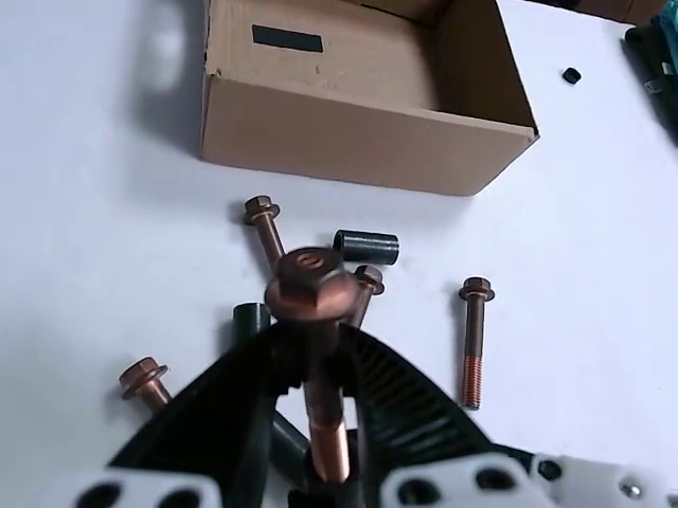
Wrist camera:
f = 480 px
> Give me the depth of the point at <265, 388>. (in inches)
About 4.0 in.
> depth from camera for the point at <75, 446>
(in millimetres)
Maybe 190 mm.
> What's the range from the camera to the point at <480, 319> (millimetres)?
Close to 268 mm.
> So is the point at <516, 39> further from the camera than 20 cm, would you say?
yes
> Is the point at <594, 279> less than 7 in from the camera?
no
